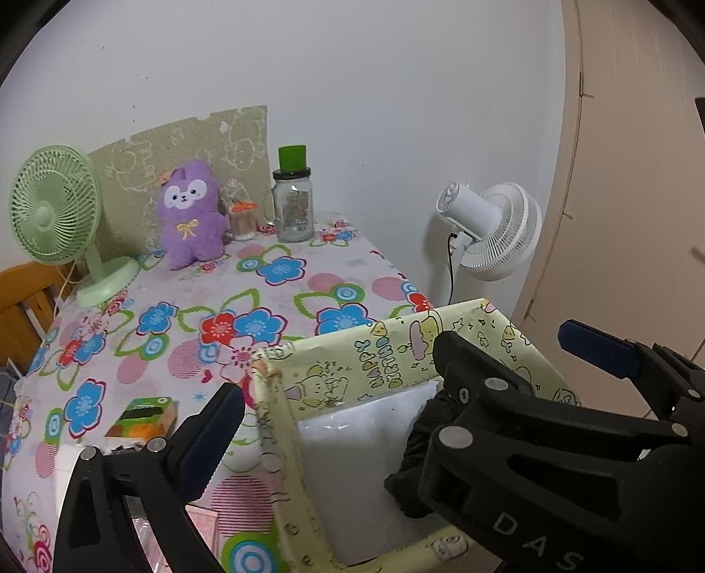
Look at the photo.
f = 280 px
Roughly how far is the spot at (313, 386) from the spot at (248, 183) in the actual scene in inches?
21.0

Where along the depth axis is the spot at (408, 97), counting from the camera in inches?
23.3

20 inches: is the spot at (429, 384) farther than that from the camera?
No

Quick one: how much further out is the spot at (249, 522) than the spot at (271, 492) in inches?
2.0

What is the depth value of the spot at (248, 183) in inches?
22.9

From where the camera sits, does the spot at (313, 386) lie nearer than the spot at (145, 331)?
Yes

